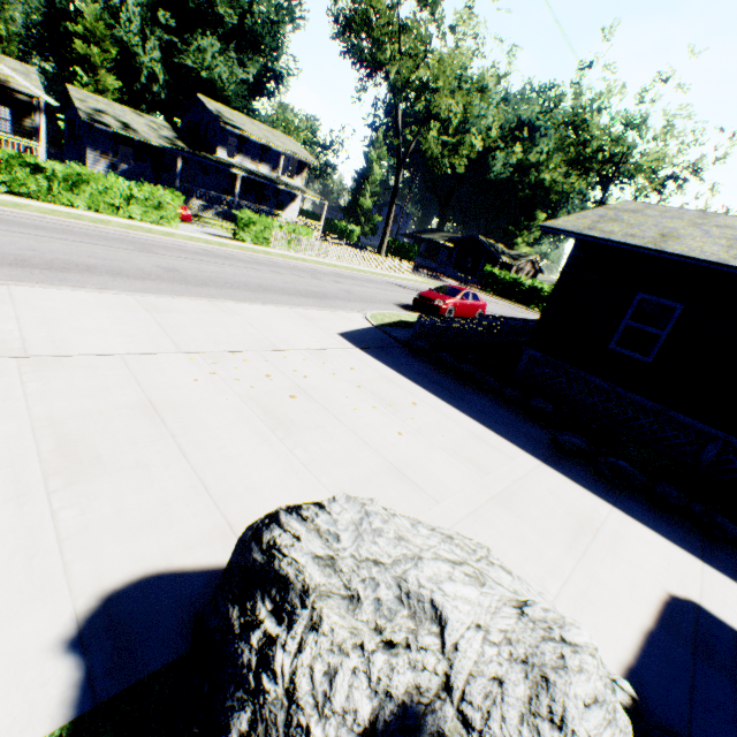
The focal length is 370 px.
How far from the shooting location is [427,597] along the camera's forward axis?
83.1 inches

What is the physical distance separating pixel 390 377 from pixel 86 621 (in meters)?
6.94

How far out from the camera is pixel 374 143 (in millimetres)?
63656

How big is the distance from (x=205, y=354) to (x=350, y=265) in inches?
914

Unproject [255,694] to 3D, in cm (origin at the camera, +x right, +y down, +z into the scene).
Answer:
(-54, 156, 176)

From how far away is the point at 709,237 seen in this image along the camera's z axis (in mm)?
9445

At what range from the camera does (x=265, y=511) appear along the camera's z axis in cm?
397

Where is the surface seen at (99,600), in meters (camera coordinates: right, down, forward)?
(-2.00, 1.73, 2.74)

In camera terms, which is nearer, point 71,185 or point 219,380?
point 219,380

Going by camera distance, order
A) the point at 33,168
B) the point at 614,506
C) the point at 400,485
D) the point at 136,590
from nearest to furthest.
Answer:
the point at 136,590 → the point at 400,485 → the point at 614,506 → the point at 33,168

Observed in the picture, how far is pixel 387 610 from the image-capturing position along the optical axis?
2.07 metres

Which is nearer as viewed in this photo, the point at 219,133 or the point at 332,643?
the point at 332,643

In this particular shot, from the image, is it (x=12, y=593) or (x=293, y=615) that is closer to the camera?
(x=293, y=615)

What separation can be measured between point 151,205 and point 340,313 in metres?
12.9

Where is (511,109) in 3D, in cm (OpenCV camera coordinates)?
(2991, -5393, 7688)

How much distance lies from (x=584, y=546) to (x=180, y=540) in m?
5.01

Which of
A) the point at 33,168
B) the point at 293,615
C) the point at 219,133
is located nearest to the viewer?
the point at 293,615

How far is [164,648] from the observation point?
8.48 feet

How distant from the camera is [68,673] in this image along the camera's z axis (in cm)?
232

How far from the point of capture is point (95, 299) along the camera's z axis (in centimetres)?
789

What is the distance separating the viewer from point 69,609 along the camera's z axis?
2637mm

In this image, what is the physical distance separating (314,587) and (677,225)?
44.6ft

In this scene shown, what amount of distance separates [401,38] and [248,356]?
30249 mm
